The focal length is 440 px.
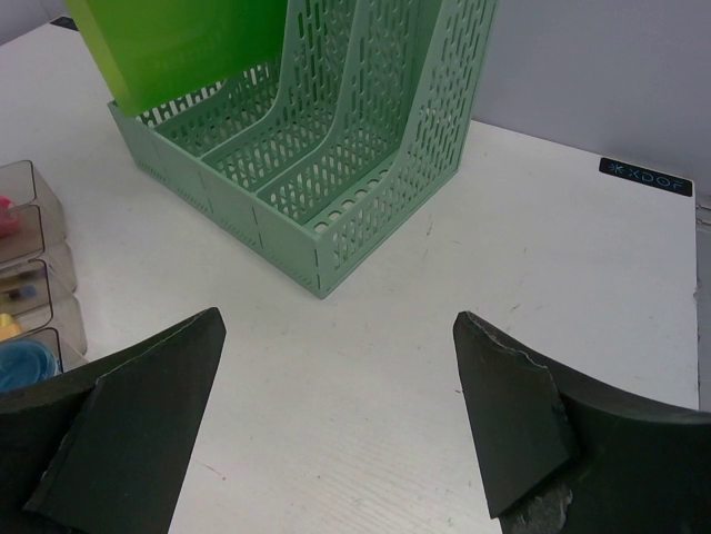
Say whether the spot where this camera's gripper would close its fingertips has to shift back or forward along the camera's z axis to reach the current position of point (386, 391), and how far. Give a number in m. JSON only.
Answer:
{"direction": "forward", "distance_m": 0.225}

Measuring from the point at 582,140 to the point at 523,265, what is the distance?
0.801ft

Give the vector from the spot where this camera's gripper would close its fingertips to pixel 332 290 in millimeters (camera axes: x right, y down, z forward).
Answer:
(-17, 1, 289)

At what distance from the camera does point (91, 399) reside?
0.252 feet

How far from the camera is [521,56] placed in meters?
0.540

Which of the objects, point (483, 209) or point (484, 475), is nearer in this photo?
point (484, 475)

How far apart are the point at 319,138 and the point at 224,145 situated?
0.143 metres

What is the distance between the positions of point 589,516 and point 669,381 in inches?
15.57

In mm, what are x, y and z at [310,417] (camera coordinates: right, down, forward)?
(-38, 119, 360)

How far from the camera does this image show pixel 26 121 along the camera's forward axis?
24.25 inches

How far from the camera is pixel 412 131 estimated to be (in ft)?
1.309

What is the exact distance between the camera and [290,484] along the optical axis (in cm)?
32.9

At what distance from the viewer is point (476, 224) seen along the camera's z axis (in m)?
0.496

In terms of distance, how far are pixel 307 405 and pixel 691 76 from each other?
541mm

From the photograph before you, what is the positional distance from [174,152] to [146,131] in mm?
49

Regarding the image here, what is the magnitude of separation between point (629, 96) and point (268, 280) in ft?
1.576

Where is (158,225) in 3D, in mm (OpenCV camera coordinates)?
(-225, -55, 493)

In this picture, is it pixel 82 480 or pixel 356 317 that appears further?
pixel 356 317

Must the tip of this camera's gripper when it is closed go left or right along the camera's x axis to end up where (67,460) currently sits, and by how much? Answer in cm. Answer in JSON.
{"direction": "left", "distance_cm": 4.1}

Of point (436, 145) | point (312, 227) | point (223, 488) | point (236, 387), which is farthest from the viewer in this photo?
point (312, 227)

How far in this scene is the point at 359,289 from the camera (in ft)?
1.443

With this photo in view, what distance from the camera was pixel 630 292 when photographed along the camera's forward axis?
439 millimetres

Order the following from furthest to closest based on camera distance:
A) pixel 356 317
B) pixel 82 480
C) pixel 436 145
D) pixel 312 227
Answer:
1. pixel 312 227
2. pixel 436 145
3. pixel 356 317
4. pixel 82 480

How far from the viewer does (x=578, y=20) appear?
0.488 metres

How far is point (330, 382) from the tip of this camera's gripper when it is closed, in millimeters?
243

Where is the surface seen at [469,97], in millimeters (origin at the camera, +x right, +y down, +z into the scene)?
(120, -186, 458)

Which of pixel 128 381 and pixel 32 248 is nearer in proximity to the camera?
pixel 128 381
